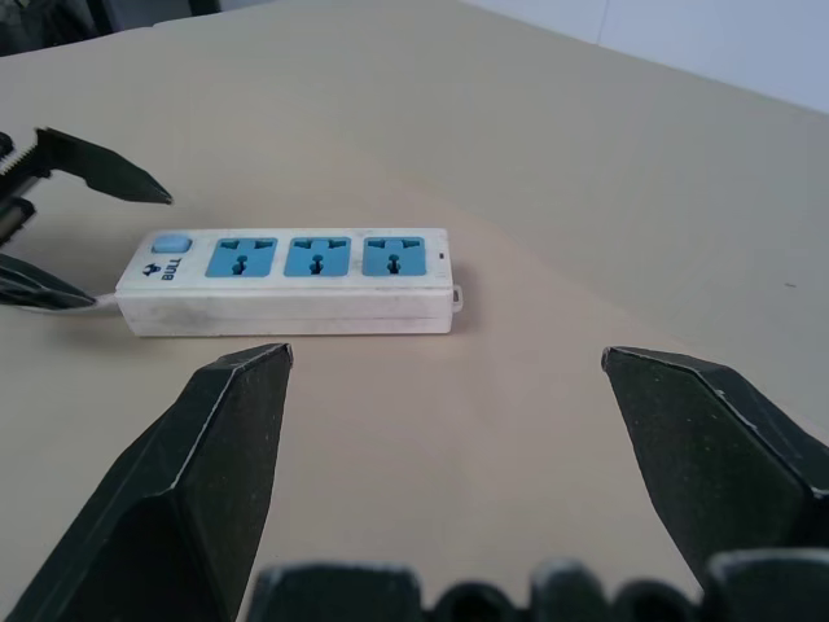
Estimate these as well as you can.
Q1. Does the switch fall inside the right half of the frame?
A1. no

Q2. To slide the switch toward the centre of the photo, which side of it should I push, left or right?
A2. left

